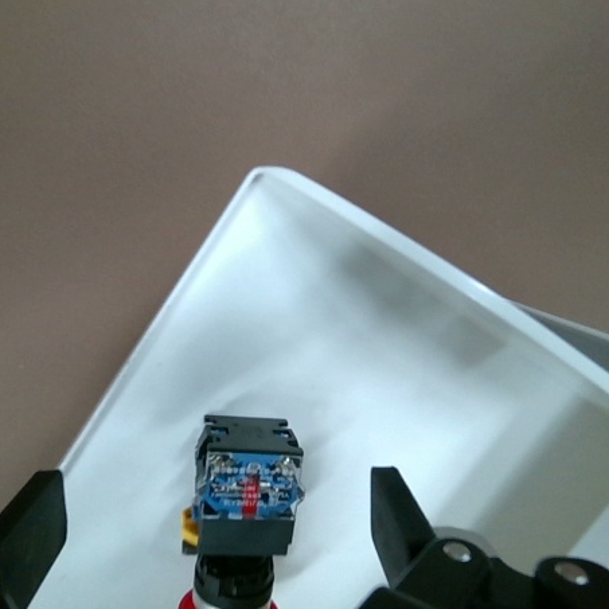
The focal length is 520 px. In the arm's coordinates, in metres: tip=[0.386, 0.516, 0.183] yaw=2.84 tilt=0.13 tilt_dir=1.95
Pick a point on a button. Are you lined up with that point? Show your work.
Button: pixel (221, 535)
Where the gripper would land: (216, 462)
Offset right in the picture ≈ 0.000 m
Offset up in the picture ≈ -0.021 m
Picture right, in the arm's axes = (cos(yaw), sin(yaw)) = (cos(2.84), sin(2.84)) = (-0.955, 0.297)
Picture up, in the arm's axes = (-sin(yaw), cos(yaw)) = (-0.297, -0.955)
Move = offset right × picture right + offset up × picture up = 0.000 × (-0.955, 0.297) + (-0.021) × (-0.297, -0.955) = (0.006, 0.020) m
New position = tip + move = (0.386, 0.516) + (0.006, 0.020) = (0.392, 0.536) m
Length of the move = √(0.006² + 0.020²) = 0.021 m
Lined up (within 0.02 m)? 0.021 ≥ 0.02, so no
